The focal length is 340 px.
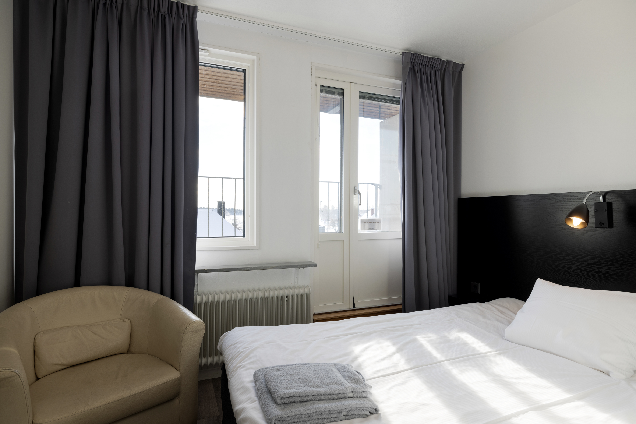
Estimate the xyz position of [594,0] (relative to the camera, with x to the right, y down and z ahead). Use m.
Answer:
(1.75, -1.34, 2.18)

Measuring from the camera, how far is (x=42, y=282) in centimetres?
195

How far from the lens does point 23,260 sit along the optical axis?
1.92 meters

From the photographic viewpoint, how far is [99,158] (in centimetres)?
206

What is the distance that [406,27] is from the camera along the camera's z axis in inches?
103

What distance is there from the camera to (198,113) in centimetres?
234

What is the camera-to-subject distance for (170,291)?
2.23 m

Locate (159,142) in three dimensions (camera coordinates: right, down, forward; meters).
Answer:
(-1.01, -0.44, 2.19)

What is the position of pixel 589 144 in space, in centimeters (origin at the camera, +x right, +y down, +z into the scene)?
(174, -43, 220)

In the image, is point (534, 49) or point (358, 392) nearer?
point (358, 392)

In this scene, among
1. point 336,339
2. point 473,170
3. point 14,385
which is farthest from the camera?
point 473,170

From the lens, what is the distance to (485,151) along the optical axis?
3.00 meters

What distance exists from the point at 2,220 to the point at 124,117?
0.86m

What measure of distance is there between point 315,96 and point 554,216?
1.98 metres

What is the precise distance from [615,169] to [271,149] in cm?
224

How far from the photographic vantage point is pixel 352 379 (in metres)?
1.29

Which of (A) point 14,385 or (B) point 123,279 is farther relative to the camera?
(B) point 123,279

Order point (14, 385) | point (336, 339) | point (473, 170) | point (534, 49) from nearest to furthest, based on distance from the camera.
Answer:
point (14, 385) → point (336, 339) → point (534, 49) → point (473, 170)

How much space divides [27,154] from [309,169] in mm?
1787

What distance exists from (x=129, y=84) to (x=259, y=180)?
104cm

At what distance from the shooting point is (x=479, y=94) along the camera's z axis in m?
3.08

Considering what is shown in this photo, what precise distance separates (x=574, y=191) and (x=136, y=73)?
9.65 feet

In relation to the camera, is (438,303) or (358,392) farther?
(438,303)
